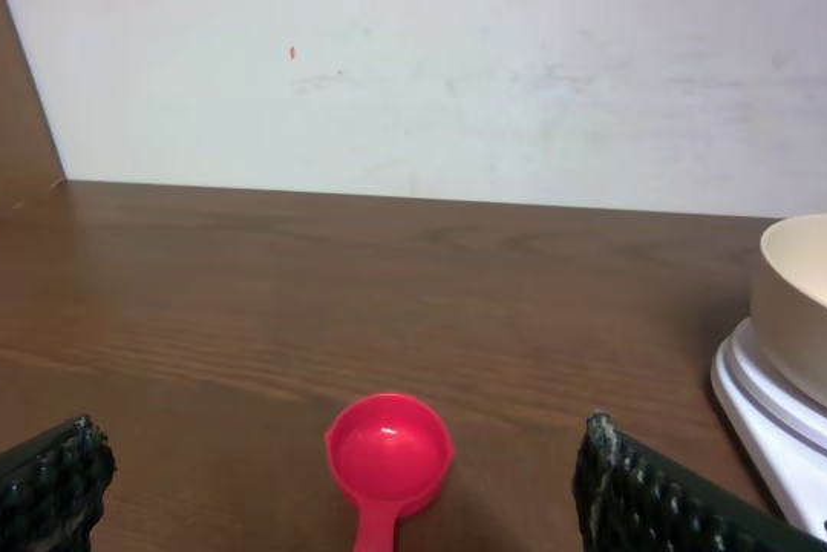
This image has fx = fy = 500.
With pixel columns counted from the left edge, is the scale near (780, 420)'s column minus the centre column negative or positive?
Positive.
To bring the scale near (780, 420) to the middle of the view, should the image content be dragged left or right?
Left.
